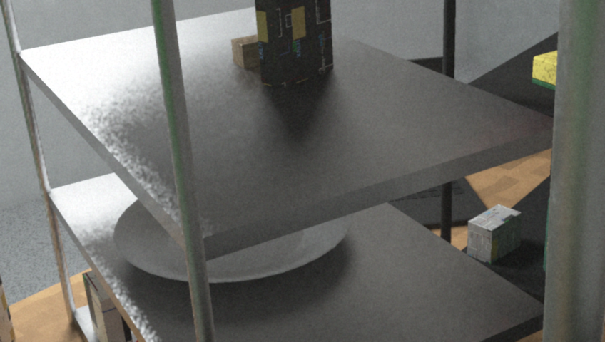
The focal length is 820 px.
The box near (104, 313) is how far from point (137, 107)?
a: 560 mm
b: 307 mm
Answer: b: 307 mm
Point (326, 83) from point (330, 226), distance?
a: 85 mm
b: 157 mm
c: 46 mm
d: 25 mm
Answer: b: 157 mm
what is distance of the box near (104, 313) to the camera
a: 483 mm
b: 252 mm
c: 924 mm
Answer: c: 924 mm
Estimate the distance from the camera to point (100, 127).
a: 1216 mm
b: 682 mm
c: 215 mm
d: 383 mm
Answer: b: 682 mm
